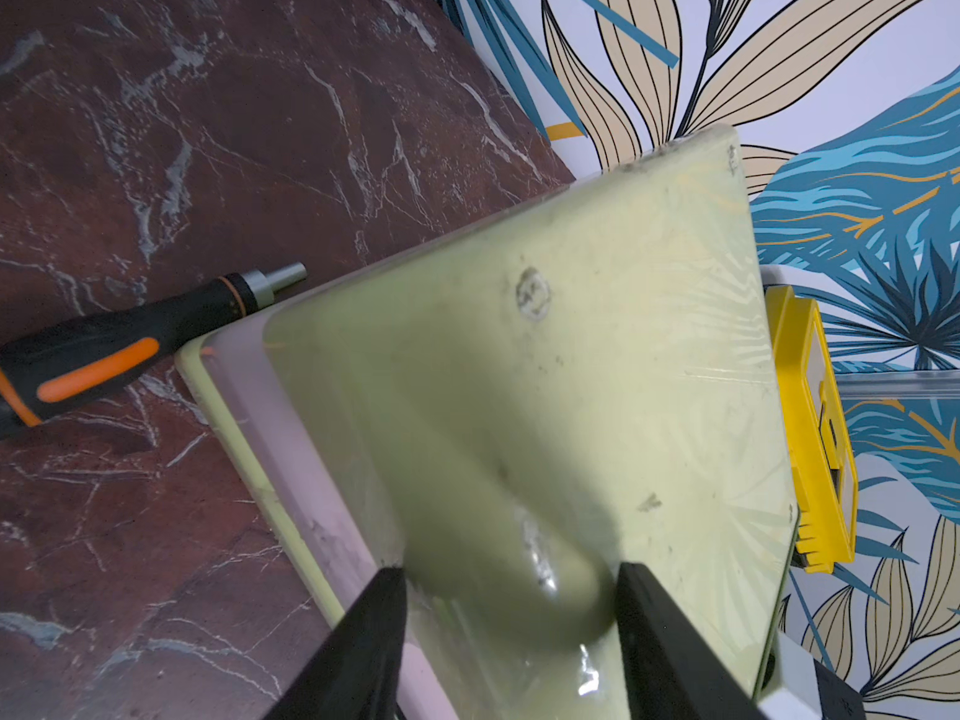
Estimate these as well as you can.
If the hand keeps moving straight where it points, how far until the fingertips are level with the orange-and-black screwdriver? [centimeters]
10 cm.

What move in the plane perpendicular to the gripper's axis makes the tool tip face the orange-and-black screwdriver head-on? [centimeters]
17 cm left / 1 cm up.

